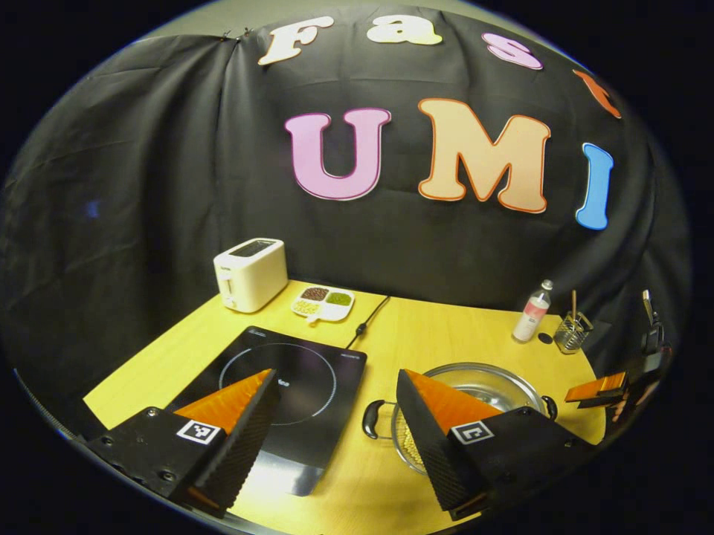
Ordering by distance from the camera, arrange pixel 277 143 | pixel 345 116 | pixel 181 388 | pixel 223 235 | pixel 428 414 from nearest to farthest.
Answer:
pixel 428 414 → pixel 181 388 → pixel 345 116 → pixel 277 143 → pixel 223 235

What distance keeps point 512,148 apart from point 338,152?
1.437 feet

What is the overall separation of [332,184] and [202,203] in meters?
0.447

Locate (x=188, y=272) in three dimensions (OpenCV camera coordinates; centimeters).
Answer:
(-55.7, 1.5, 64.7)

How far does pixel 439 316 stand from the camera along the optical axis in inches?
23.75

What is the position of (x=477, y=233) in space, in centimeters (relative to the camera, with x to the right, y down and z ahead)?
(30.5, -9.7, 53.9)

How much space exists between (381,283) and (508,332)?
401 mm

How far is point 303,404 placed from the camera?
287mm

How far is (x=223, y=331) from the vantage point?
0.475m

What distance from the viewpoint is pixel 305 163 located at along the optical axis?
583mm

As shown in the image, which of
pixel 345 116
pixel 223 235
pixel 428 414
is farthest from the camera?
pixel 223 235

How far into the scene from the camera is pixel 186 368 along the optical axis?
34.3cm

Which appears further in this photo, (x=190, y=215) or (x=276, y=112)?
(x=190, y=215)

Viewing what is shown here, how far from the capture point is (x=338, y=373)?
14.06 inches

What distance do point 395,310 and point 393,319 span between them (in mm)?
41

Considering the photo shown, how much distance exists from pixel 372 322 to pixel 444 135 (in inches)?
21.12

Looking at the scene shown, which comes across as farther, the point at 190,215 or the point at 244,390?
the point at 190,215

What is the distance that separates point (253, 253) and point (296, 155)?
13.10 inches

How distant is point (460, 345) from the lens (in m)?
0.492

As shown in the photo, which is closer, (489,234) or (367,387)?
(367,387)

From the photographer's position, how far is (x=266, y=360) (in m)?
0.363

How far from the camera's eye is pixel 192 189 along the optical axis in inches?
23.30

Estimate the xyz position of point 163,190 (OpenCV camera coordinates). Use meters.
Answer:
(-0.572, -0.271, 0.504)
